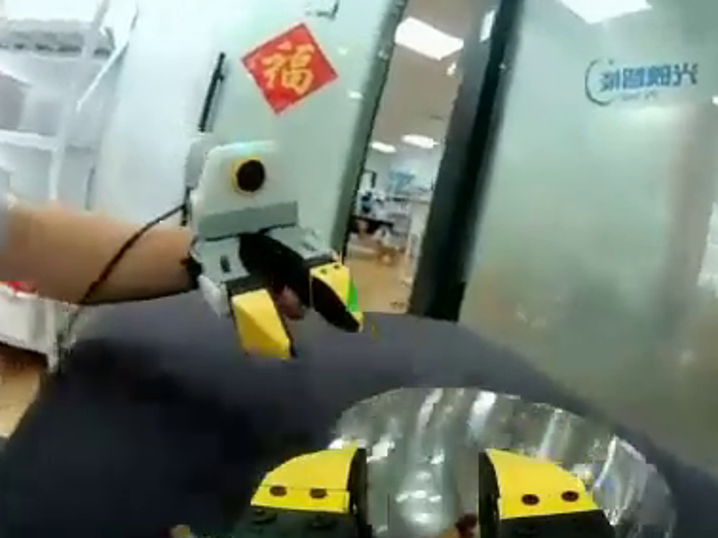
The depth at the spot at <673, 274> is 43.2 cm.
Along the camera's viewing axis, the spot at <164, 97> is 165.8 cm out.
The range from the camera to the spot at <557, 149> is 67.6 cm.
From the viewpoint of this photo, the spot at <122, 124> is 166.1 cm away.
From the lens, the spot at <245, 97> is about 170.1 cm away.
